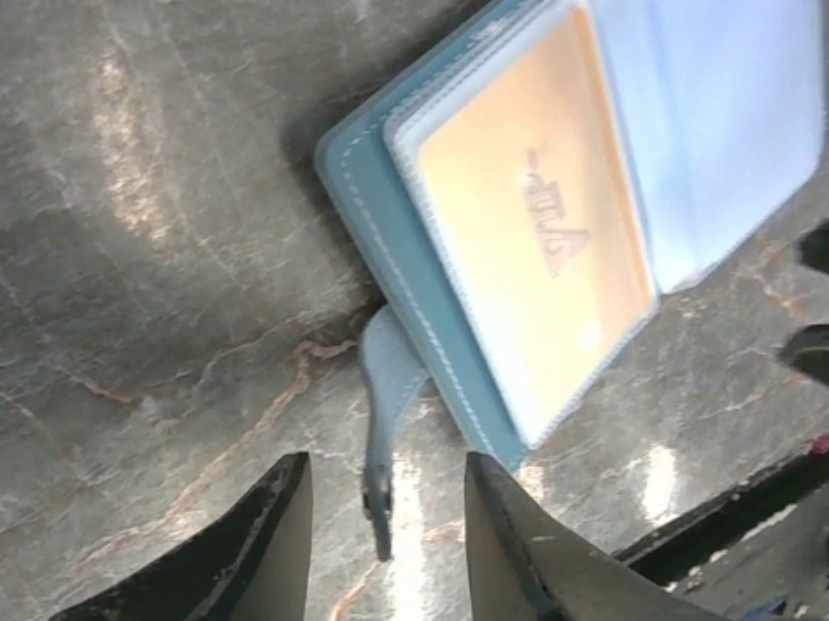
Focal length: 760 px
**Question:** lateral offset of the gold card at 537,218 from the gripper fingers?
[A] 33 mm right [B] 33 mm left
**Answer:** A

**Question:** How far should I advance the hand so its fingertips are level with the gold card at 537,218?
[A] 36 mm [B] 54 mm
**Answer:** B

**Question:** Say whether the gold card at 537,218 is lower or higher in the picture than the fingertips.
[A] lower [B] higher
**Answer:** B

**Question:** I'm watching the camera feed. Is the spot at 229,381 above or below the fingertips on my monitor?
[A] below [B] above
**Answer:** B

